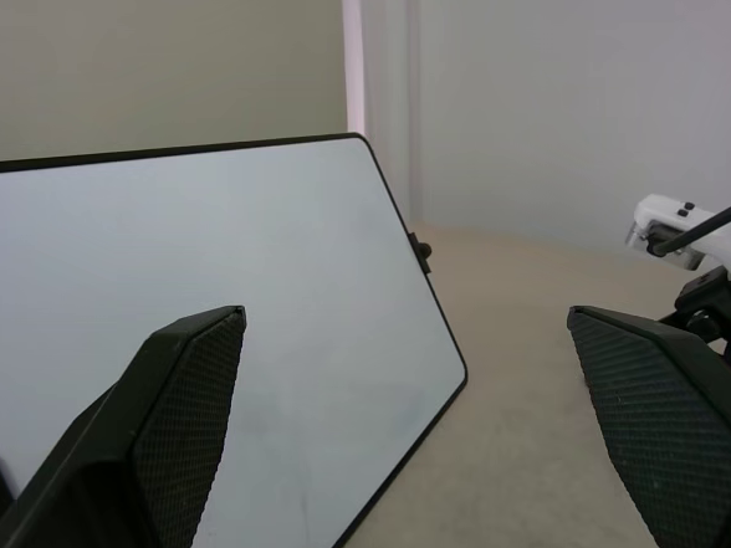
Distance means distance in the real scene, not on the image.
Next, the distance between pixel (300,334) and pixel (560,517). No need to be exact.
approx. 161 mm
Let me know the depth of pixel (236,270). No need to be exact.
approx. 236 mm
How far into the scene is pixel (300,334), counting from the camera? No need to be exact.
approx. 253 mm
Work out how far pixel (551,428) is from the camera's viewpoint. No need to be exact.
approx. 316 mm
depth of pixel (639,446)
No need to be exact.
approx. 79 mm
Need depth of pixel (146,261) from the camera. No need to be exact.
approx. 202 mm
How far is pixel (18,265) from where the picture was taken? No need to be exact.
approx. 165 mm
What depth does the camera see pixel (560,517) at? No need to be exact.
approx. 244 mm
